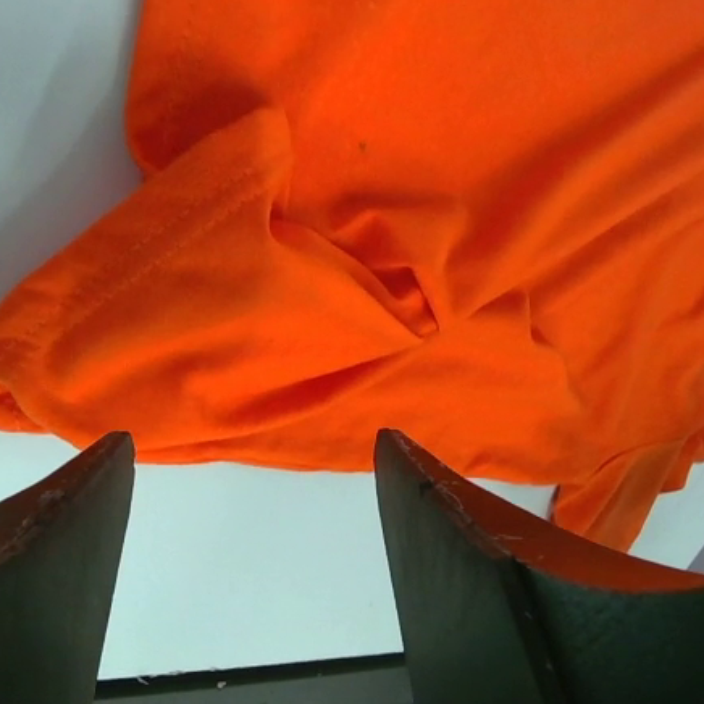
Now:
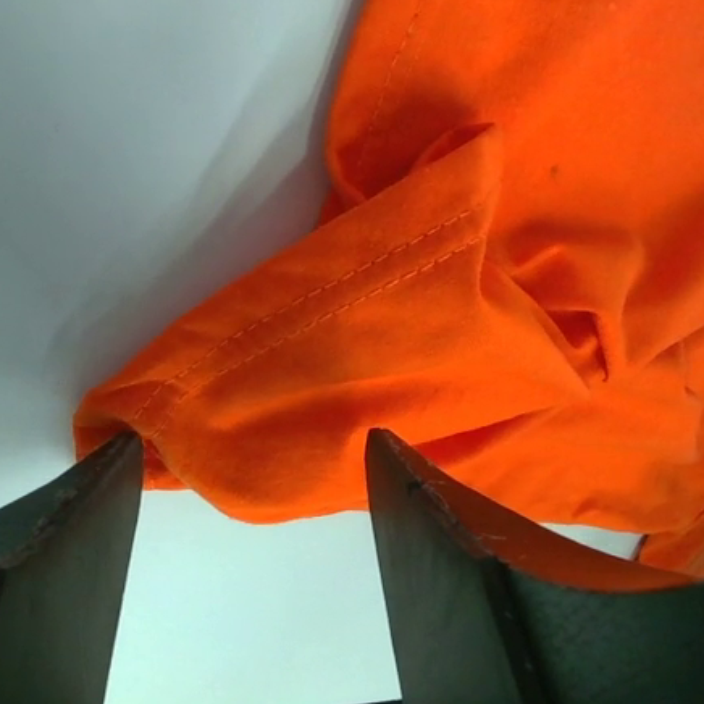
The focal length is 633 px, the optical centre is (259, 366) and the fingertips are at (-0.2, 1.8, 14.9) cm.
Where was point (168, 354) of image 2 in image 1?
[16, 312]
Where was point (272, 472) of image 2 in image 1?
[119, 414]
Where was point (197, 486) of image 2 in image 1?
[56, 430]
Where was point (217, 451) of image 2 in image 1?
[69, 397]
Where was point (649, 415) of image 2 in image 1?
[513, 368]
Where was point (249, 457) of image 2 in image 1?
[97, 402]
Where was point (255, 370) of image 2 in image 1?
[96, 323]
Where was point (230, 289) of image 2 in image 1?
[64, 250]
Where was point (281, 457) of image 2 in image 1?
[126, 400]
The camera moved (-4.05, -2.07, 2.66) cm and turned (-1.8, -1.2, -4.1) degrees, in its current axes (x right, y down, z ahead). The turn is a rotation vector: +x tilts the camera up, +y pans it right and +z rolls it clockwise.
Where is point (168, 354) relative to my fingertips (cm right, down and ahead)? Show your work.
Match in image 1: (16, 312)
Lens distortion: small
With the camera's turn undone = (16, 312) rotated by (1.8, 1.2, 4.1) degrees = (35, 276)
Parallax in x = 35 - 168 = -133 px
Pixels from centre = 35 - 259 = -224 px
Depth = (focal length * move right - pixels from centre * move ahead) / parallax = (633 * (-4.05) - (-224) * 2.66) / (-133) = (-2563.65 - (-595.84)) / (-133) = -1967.81 / (-133) = 14.8 cm
Right of the camera = (x - centre x) * depth / focal length = (168 - 259) * 14.8 / 633 = -2.1 cm
Down from the camera = (y - centre y) * depth / focal length = (354 - 366) * 14.8 / 633 = -0.3 cm
Offset = (right, down, depth) - fingertips = (-2.1, -0.3, 14.8) - (-0.2, 1.8, 14.9) = (-1.9, -2.1, -0.1) cm
Is that point where the fingertips would close? maybe
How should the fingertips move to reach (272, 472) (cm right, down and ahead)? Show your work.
Match in image 1: (119, 414)
Lens distortion: small
With the camera's turn undone = (119, 414) rotated by (1.8, 1.2, 4.1) degrees = (131, 384)
Parallax in x = 131 - 272 = -141 px
Pixels from centre = 131 - 259 = -128 px
Depth = (focal length * move right - pixels from centre * move ahead) / parallax = (633 * (-4.05) - (-128) * 2.66) / (-141) = (-2563.65 - (-340.48)) / (-141) = -2223.17 / (-141) = 15.8 cm
Right of the camera = (x - centre x) * depth / focal length = (272 - 259) * 15.8 / 633 = 0.3 cm
Down from the camera = (y - centre y) * depth / focal length = (472 - 366) * 15.8 / 633 = 2.6 cm
Offset = (right, down, depth) - fingertips = (0.3, 2.6, 15.8) - (-0.2, 1.8, 14.9) = (0.5, 0.8, 0.9) cm
Is that point where the fingertips would close? maybe
